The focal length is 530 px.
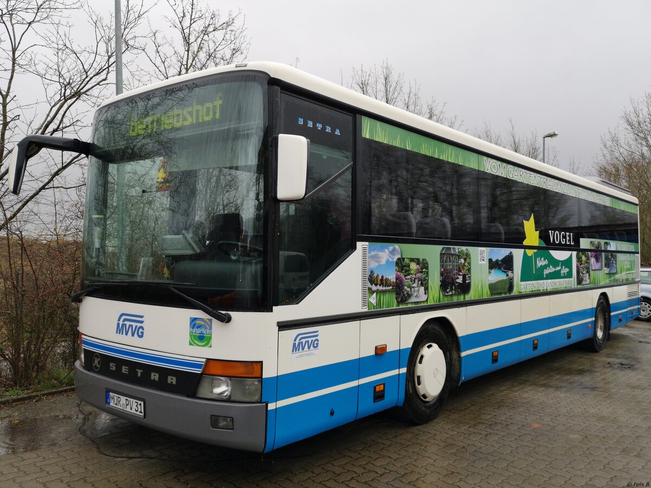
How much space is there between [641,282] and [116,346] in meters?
16.0

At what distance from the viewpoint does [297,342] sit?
157 inches

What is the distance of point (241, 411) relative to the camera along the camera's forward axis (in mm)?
3674

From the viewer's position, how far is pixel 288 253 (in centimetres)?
396

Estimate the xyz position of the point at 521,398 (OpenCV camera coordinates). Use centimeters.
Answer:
(253, 201, 689)

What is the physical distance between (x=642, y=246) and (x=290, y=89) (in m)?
27.6

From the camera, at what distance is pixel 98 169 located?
15.6ft

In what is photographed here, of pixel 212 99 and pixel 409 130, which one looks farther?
pixel 409 130

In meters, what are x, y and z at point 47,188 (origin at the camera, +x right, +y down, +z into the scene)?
(-4.04, -0.80, 7.72)

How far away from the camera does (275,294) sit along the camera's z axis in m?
3.81

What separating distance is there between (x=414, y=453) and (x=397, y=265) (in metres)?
1.74

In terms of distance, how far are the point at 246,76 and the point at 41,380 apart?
5095 mm

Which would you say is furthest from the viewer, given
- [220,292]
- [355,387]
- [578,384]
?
[578,384]

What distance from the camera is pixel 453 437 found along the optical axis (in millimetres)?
5359

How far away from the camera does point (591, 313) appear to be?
32.6 feet

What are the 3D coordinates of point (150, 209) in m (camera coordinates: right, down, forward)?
(-1.39, -0.28, 4.23)

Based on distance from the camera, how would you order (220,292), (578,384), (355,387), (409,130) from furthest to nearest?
(578,384) > (409,130) > (355,387) > (220,292)

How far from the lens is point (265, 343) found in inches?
147

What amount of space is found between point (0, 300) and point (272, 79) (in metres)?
4.68

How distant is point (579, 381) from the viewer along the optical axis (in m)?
7.94

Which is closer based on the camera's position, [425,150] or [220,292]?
[220,292]

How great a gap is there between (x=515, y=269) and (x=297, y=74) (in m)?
4.60

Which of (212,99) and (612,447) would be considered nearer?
(212,99)
